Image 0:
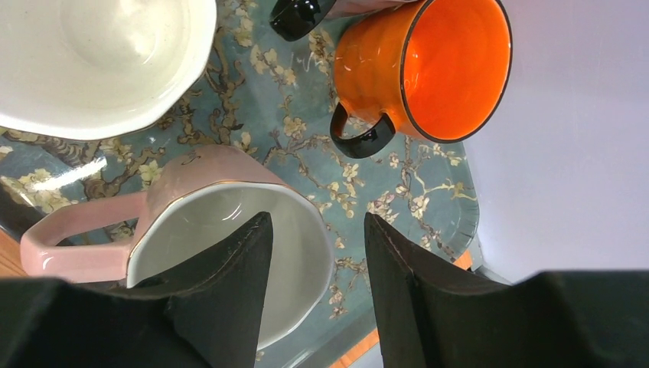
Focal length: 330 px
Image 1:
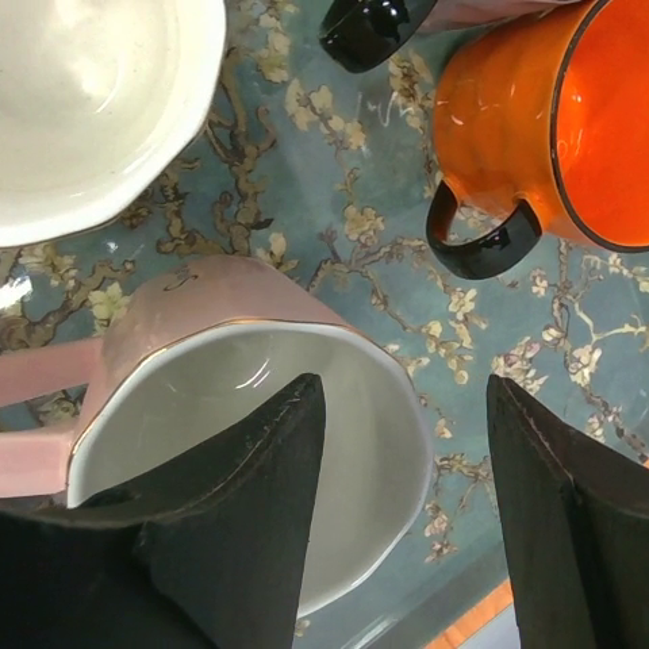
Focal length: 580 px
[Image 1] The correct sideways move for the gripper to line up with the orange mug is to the right.
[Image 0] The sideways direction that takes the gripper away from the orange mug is left.
